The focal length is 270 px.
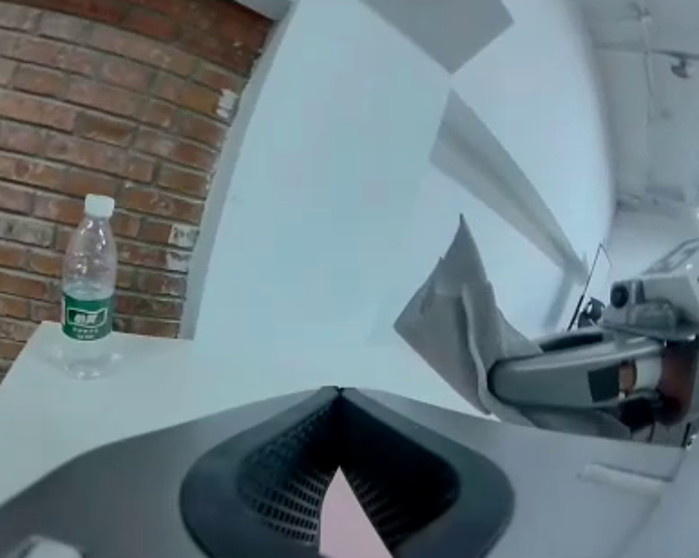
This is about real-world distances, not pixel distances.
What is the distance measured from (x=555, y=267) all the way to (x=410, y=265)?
2094mm

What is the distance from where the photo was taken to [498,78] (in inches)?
28.56

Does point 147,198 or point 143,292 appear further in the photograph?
point 143,292

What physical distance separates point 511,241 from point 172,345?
163.3 centimetres

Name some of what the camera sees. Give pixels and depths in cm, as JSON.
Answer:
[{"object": "bottle", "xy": [86, 287], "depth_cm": 22.8}]

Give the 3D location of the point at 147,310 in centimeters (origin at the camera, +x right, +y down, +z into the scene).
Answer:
(-46.6, 8.0, 54.1)

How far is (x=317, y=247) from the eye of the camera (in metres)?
0.53

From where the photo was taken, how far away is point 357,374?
0.55 m

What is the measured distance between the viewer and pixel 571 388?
12.6cm

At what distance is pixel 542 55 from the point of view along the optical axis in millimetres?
869

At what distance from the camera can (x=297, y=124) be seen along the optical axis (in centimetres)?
41.5

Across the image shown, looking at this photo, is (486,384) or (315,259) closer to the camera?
(486,384)

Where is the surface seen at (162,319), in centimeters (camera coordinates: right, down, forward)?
(-44.4, 10.3, 56.8)

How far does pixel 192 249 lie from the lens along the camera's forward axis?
22.06 inches

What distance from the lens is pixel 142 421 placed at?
0.25 metres

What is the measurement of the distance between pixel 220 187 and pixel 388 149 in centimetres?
34.8

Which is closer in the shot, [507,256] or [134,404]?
[134,404]

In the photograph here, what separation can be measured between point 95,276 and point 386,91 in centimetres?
58.0
